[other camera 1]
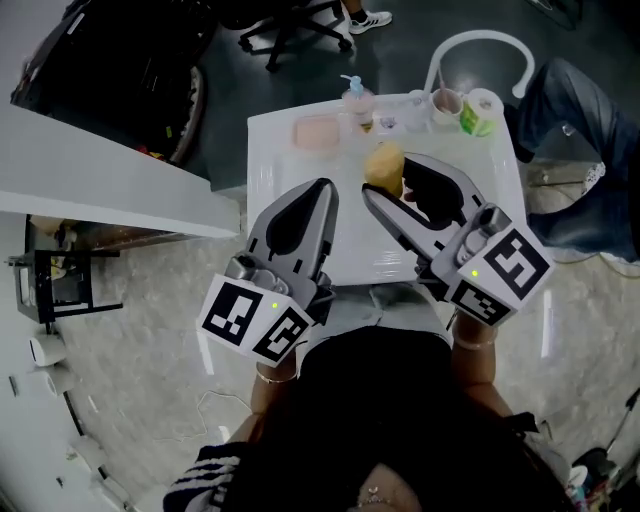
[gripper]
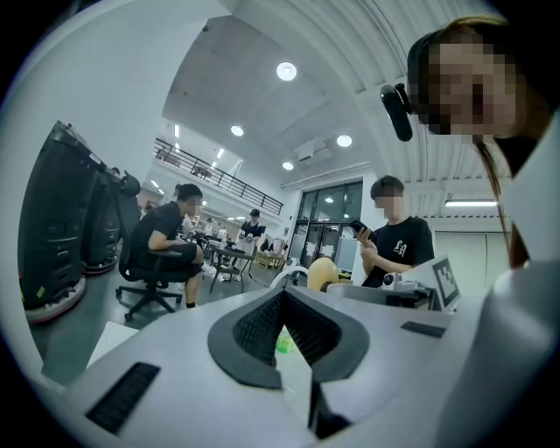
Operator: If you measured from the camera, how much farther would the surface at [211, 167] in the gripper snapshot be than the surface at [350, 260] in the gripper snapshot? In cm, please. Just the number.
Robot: 133
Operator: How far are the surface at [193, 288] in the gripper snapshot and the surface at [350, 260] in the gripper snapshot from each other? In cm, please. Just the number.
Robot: 469
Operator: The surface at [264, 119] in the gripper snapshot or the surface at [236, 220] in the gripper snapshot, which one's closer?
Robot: surface at [264, 119] in the gripper snapshot
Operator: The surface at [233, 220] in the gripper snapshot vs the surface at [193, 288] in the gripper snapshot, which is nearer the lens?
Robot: surface at [193, 288] in the gripper snapshot
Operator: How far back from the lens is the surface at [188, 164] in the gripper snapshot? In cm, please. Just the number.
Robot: 496
